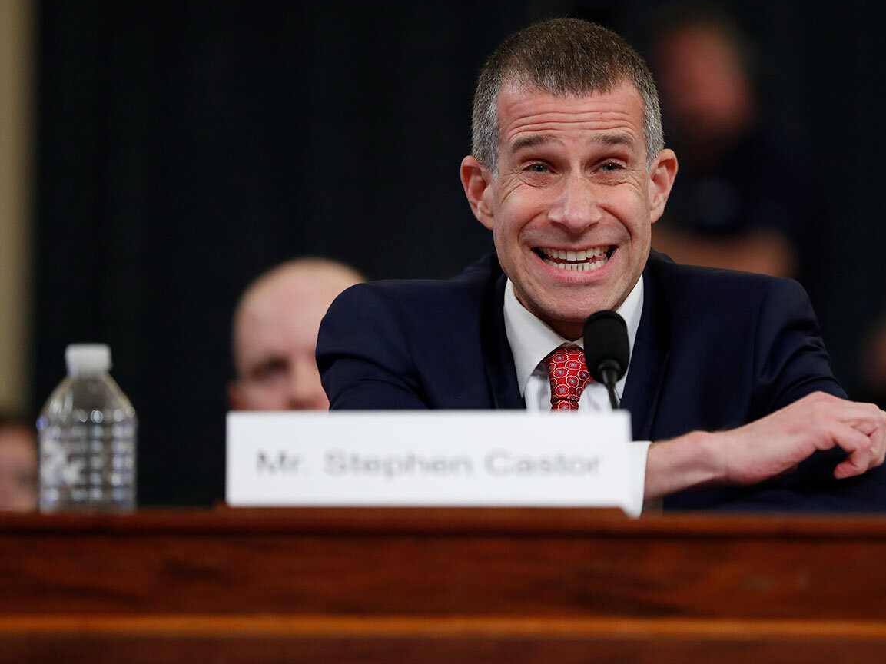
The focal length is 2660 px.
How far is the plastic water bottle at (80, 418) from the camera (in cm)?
319.3
